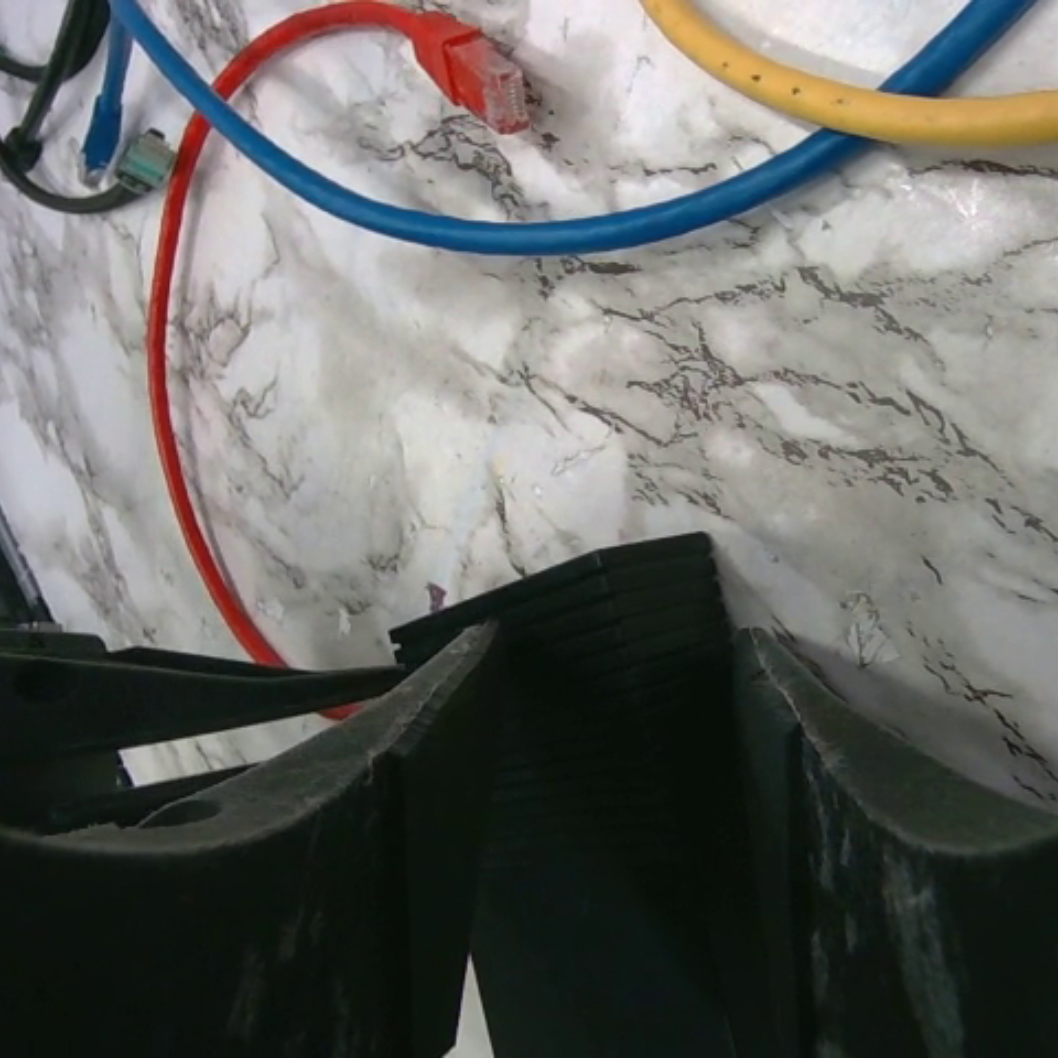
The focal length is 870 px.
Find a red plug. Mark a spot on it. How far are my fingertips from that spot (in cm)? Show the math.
Where the fingertips would meet: at (618, 648), depth ≈ 14.9 cm
Red plug: at (472, 71), depth ≈ 16.9 cm
Ahead = object depth - fingertip depth = 16.9 - 14.9 = 2.0 cm
Right of the fingertips ≈ -3.0 cm
Down from the fingertips ≈ -11.1 cm
Total distance = √(ahead² + right² + down²) = √(2.0² + (-3.0)² + (-11.1)²) = 11.7 cm
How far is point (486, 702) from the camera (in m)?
0.133
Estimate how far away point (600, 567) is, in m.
0.137
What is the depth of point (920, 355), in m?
0.129
